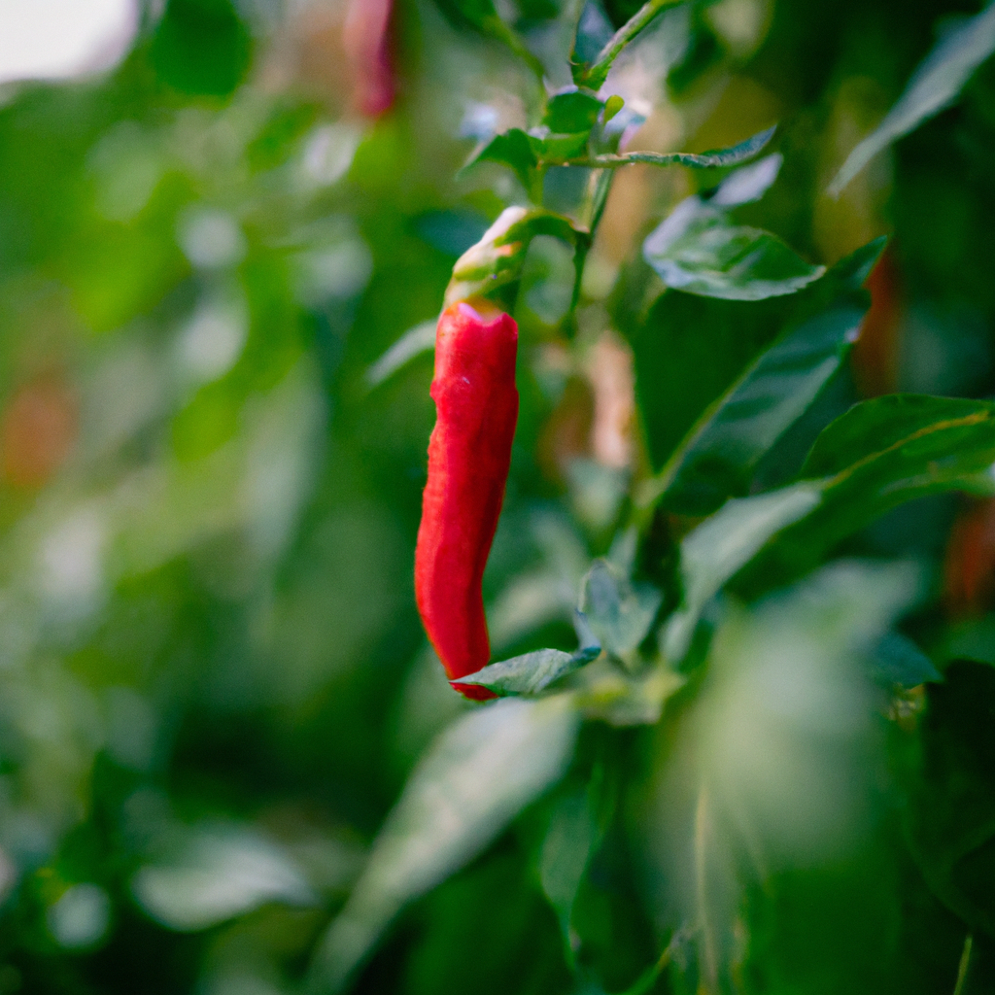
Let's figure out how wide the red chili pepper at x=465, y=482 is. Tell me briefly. Probably around 0.013m.
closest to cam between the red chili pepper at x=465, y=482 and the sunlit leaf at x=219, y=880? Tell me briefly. the red chili pepper
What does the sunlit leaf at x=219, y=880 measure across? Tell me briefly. 0.027m, roughly.
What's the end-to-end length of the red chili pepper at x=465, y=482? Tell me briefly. Best guess, 0.068m.
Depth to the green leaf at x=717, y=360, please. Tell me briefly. It's roughly 0.253m from the lens.
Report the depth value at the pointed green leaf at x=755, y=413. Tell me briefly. Close to 0.244m.
